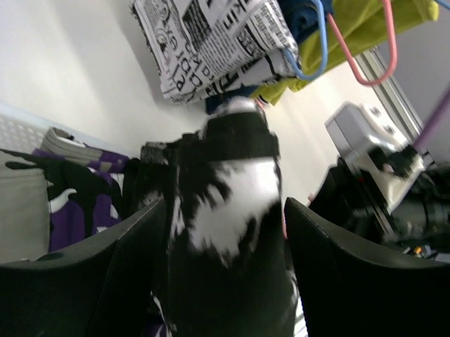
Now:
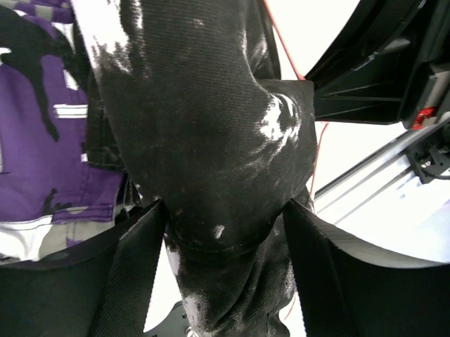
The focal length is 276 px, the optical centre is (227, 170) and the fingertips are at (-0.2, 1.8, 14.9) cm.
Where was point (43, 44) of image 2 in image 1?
[100, 187]
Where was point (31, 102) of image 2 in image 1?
[80, 225]
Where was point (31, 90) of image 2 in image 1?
[82, 217]
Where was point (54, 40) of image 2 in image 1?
[110, 186]
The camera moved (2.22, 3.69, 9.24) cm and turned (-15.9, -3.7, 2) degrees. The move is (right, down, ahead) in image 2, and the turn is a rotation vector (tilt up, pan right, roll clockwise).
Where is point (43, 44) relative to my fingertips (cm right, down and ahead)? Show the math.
In image 1: (100, 187)
Lens distortion: small
Without the rotation = (100, 187) rotated by (15.9, 3.7, -2) degrees = (118, 114)
Disparity in x = 118 − 43 = 75 px
Pixels from centre = 118 − 227 = -109 px
Depth = (focal length × move right − pixels from centre × move ahead) / disparity = (276 × 2.22 − (-109) × 9.24) / 75 = (612.72 − (-1007.16)) / 75 = 1619.88 / 75 = 21.6 cm
Right of the camera ≈ -14.6 cm
Down from the camera ≈ -10.0 cm
From the fingertips = (right, down, depth) − fingertips = (-14.6, -10.0, 21.6) − (-0.2, 1.8, 14.9) = (-14.4, -11.8, 6.7) cm
Would the fingertips close on that exact spot? no
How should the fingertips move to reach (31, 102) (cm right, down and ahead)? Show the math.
In image 1: (80, 225)
Lens distortion: small
Without the rotation = (80, 225) rotated by (15.9, 3.7, -2) degrees = (105, 152)
Disparity in x = 105 − 31 = 74 px
Pixels from centre = 105 − 227 = -122 px
Depth = (focal length × move right − pixels from centre × move ahead) / disparity = (276 × 2.22 − (-122) × 9.24) / 74 = (612.72 − (-1127.28)) / 74 = 1740 / 74 = 23.5 cm
Right of the camera ≈ -17.0 cm
Down from the camera ≈ -5.9 cm
From the fingertips = (right, down, depth) − fingertips = (-17.0, -5.9, 23.5) − (-0.2, 1.8, 14.9) = (-16.8, -7.7, 8.6) cm
Would the fingertips close on that exact spot? no
